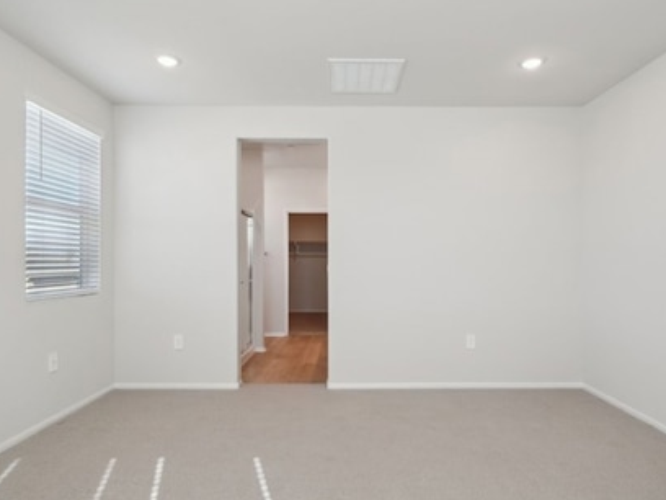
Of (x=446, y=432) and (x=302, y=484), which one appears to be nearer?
(x=302, y=484)

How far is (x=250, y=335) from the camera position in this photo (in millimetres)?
6006

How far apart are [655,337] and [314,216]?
8068 millimetres

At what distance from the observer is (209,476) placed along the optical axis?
2523 millimetres

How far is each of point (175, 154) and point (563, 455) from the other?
3.68 m

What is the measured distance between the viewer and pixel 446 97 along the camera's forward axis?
3.95 metres

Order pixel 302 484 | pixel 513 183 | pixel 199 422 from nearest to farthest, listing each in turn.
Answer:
pixel 302 484
pixel 199 422
pixel 513 183

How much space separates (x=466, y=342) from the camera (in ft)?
13.8

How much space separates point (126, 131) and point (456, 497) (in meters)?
3.79

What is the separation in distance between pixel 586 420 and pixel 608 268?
1.21 metres

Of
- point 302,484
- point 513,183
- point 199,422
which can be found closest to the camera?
point 302,484

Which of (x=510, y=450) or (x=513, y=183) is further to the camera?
(x=513, y=183)

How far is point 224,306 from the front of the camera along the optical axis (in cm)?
425

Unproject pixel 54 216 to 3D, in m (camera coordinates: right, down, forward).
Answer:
(-1.92, -0.23, 3.47)

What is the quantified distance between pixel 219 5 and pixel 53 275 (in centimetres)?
217

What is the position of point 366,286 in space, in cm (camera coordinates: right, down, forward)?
(30, 32, 425)

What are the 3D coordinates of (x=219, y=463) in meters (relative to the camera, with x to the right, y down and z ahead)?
(-0.61, 1.16, 2.68)

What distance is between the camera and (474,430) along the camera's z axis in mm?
3131

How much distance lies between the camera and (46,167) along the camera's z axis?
132 inches

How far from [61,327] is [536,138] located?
13.4 ft

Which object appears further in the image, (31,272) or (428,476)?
(31,272)

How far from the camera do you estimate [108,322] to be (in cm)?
416

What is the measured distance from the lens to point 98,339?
4.02 meters
